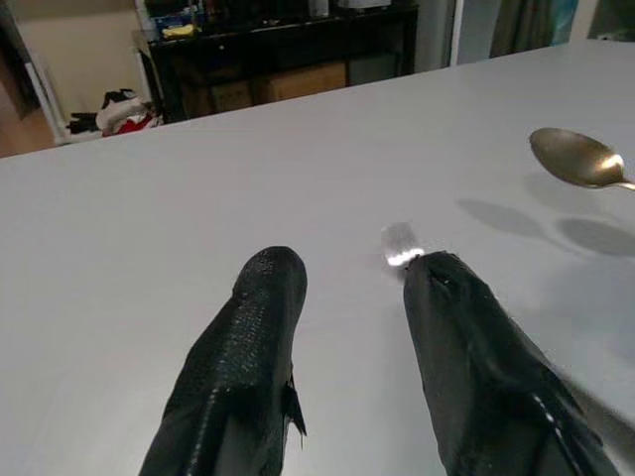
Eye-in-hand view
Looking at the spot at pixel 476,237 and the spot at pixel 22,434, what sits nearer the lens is the spot at pixel 22,434.
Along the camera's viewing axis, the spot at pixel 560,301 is 9.3 inches out.
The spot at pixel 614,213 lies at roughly 12.1 inches from the camera.
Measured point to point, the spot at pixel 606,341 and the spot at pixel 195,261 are 10.1 inches apart.
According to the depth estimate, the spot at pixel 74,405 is 7.9 inches from the camera.
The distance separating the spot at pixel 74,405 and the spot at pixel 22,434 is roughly 0.9 inches.
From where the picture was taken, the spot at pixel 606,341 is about 8.2 inches away.
